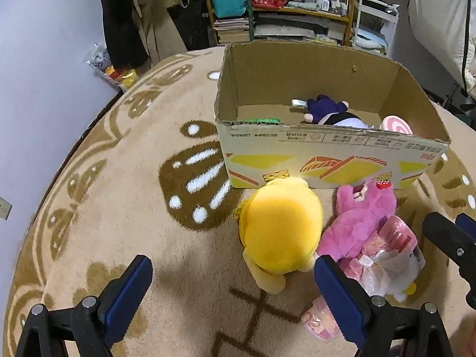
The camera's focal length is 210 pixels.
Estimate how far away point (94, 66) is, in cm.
73.1
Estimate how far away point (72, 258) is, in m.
0.219
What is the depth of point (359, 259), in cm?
16.0
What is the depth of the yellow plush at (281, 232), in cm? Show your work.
Real size ≈ 8.9 cm
Edges: (253, 194), (309, 270)
Size in pixels = √((309 - 253)² + (270 - 194)²) = 94 px
Depth = focal length × real size / size in pixels = 210 × 8.9 / 94 = 19.9 cm
